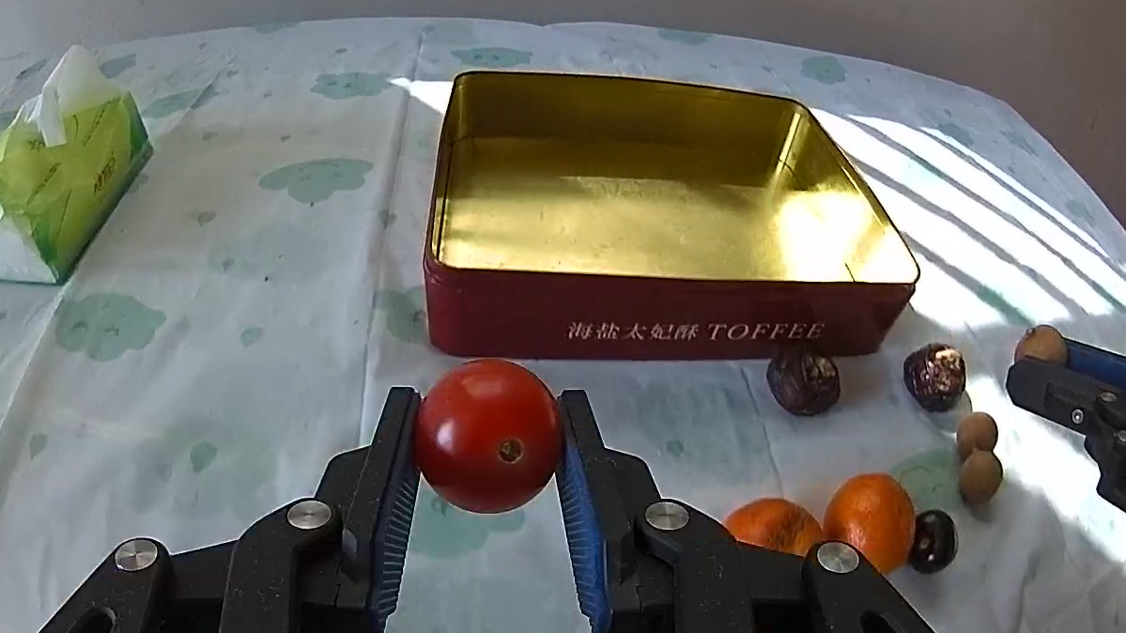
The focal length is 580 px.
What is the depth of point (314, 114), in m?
0.399
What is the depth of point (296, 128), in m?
0.385
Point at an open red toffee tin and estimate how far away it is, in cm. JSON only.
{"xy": [661, 319], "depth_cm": 22.7}
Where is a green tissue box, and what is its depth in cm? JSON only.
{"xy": [51, 188], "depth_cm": 26.0}
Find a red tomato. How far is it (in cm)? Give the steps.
Position in the image: (487, 434)
Endpoints: (415, 436), (563, 436)
Apparent size = 563 - 415 = 148 px
True size: about 2.7 cm
Depth = focal length * true size / apparent size = 580 * 2.7 / 148 = 10.6 cm
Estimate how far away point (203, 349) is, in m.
0.242
